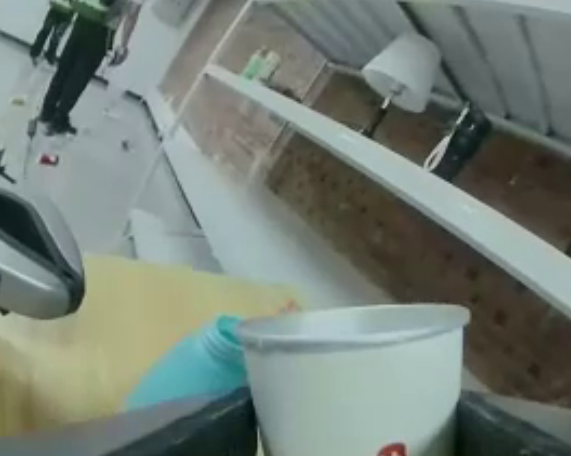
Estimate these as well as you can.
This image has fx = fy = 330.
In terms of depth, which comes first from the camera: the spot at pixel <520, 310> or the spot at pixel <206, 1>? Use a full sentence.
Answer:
Of the spot at pixel <520, 310> and the spot at pixel <206, 1>, the shallower in depth is the spot at pixel <520, 310>.
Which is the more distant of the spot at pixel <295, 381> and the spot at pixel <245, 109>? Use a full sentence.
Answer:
Looking at the spot at pixel <295, 381> and the spot at pixel <245, 109>, the one further back is the spot at pixel <245, 109>.
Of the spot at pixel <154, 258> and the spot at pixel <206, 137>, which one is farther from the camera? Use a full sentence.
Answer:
Of the two, the spot at pixel <206, 137> and the spot at pixel <154, 258>, the farther is the spot at pixel <206, 137>.
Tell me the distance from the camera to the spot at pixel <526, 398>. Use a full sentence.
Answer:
The spot at pixel <526, 398> lies at roughly 0.73 m from the camera.
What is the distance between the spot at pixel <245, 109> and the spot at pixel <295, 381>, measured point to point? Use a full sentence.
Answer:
distance from the spot at pixel <245, 109> to the spot at pixel <295, 381> is roughly 2.70 m
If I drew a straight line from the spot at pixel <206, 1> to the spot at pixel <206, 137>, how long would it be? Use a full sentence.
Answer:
The spot at pixel <206, 1> and the spot at pixel <206, 137> sit about 3.57 m from each other.
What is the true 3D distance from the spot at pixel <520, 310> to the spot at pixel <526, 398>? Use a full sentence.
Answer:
From the spot at pixel <520, 310> to the spot at pixel <526, 398> it is 0.28 m.
